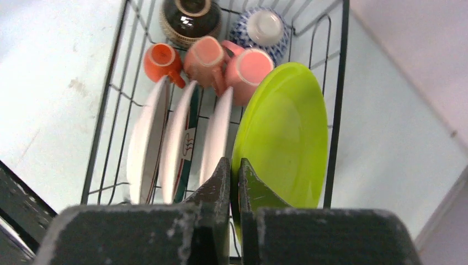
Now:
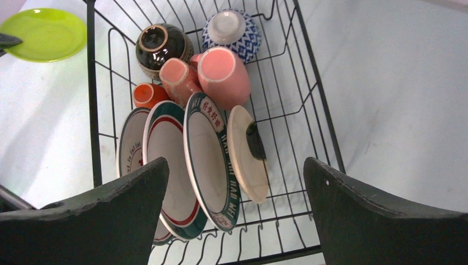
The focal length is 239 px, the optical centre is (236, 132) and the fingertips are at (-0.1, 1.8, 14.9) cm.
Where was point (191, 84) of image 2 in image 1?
[218, 71]
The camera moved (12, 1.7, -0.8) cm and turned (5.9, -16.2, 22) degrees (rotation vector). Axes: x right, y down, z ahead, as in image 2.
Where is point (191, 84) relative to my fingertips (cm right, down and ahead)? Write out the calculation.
Match in image 1: (218, 71)
Lens distortion: small
With the camera's turn undone = (218, 71) rotated by (-5.9, 16.2, -22) degrees = (268, 94)
Disparity in x = 268 - 191 = 77 px
Pixels from centre = 268 - 236 = 32 px
Depth = (focal length * move right - pixels from centre * move ahead) / disparity = (239 * 12 - 32 * (-0.8)) / 77 = (2868 - (-25.6)) / 77 = 2893.6 / 77 = 37.6 cm
Right of the camera = (x - centre x) * depth / focal length = (191 - 236) * 37.6 / 239 = -7.1 cm
Down from the camera = (y - centre y) * depth / focal length = (84 - 132) * 37.6 / 239 = -7.6 cm
From the fingertips = (right, down, depth) - fingertips = (-7.1, -7.6, 37.6) - (-0.1, 1.8, 14.9) = (-7.0, -9.4, 22.7) cm
Between the fingers? no
